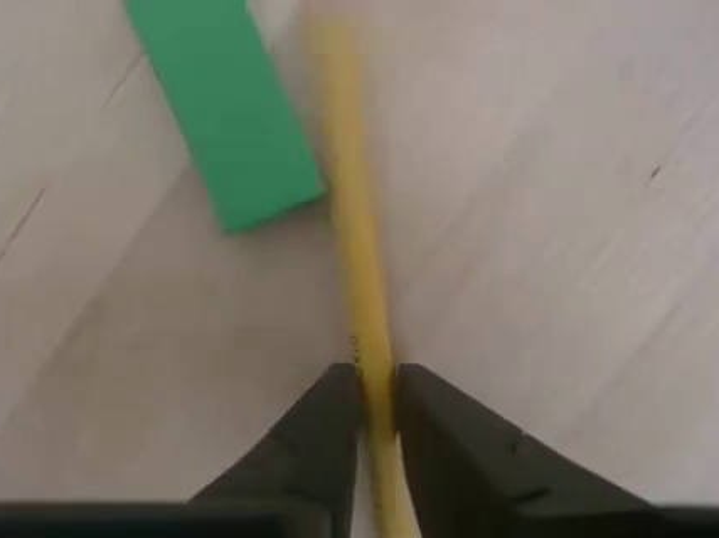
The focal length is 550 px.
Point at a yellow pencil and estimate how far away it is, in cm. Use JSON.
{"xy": [332, 31], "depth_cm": 9.2}
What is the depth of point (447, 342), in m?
0.104
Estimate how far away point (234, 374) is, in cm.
10.2
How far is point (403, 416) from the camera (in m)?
0.092
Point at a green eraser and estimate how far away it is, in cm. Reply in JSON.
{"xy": [201, 41], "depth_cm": 8.9}
